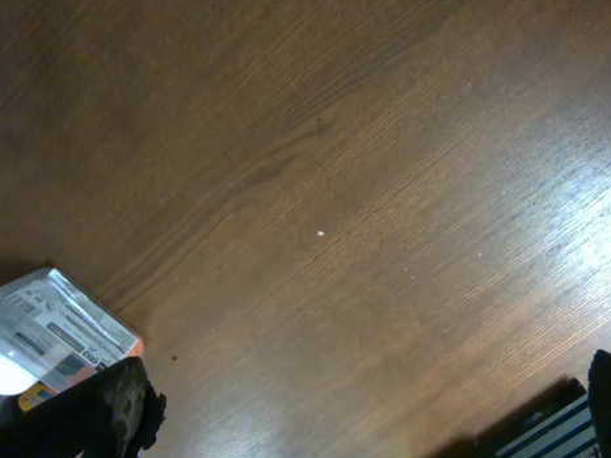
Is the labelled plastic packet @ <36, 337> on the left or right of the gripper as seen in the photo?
Left.
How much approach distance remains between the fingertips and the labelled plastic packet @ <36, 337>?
0.164m.
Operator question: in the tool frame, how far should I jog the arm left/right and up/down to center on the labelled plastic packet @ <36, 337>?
0.224m to the left and 0.124m down.
